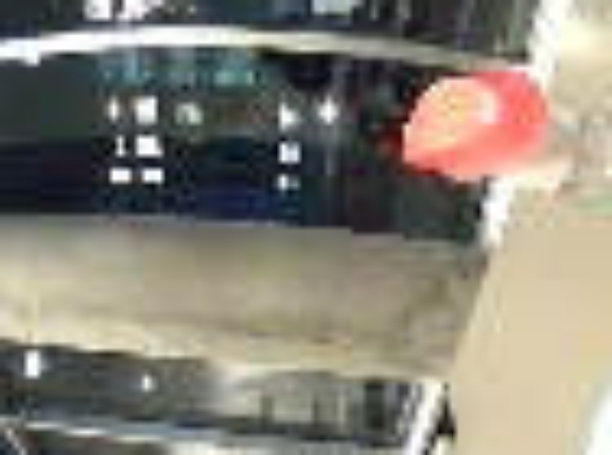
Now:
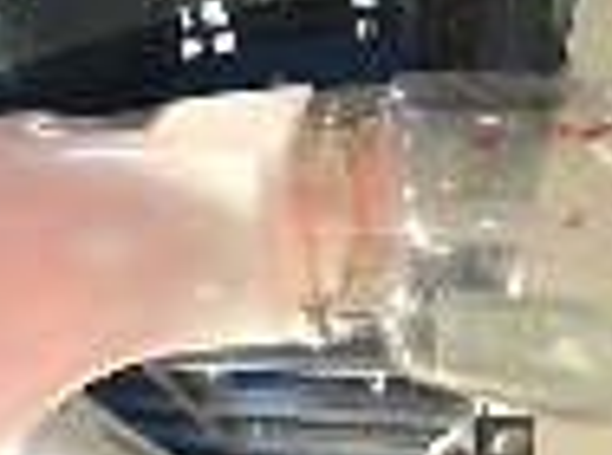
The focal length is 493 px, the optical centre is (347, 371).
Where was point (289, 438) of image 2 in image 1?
out of view
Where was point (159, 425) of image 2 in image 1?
out of view
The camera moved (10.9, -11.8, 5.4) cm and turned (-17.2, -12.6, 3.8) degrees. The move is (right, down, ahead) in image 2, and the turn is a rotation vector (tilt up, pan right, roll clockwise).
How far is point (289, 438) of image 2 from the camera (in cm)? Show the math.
Match in image 1: out of view, so can't triangulate
Depth by eye ≈ 644.0 cm
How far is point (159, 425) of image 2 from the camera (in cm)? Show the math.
Match in image 1: out of view, so can't triangulate
Depth by eye ≈ 617.5 cm
